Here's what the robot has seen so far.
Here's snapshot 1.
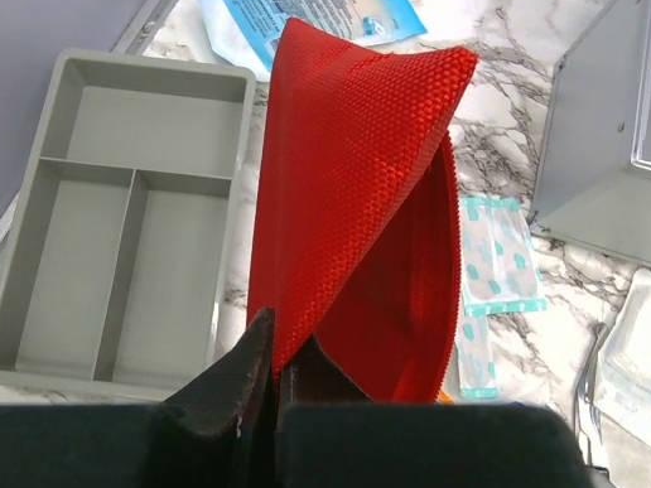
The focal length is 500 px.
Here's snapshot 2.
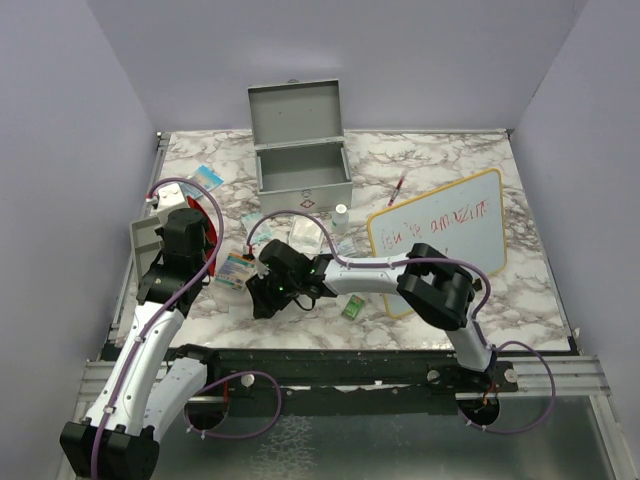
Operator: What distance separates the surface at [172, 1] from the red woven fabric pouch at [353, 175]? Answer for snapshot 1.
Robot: 39.7 centimetres.
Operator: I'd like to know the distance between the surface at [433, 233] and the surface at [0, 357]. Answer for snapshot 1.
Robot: 29.4 centimetres.
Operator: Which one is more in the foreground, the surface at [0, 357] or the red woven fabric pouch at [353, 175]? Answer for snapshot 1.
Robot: The red woven fabric pouch at [353, 175].
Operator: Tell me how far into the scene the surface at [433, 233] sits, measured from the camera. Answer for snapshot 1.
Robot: 13.7 centimetres.
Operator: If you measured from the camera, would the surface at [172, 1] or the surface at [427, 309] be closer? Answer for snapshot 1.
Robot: The surface at [427, 309].
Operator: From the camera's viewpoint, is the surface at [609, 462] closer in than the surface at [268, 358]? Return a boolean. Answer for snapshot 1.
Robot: False
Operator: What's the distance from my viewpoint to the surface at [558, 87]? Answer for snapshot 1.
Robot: 40.4 centimetres.
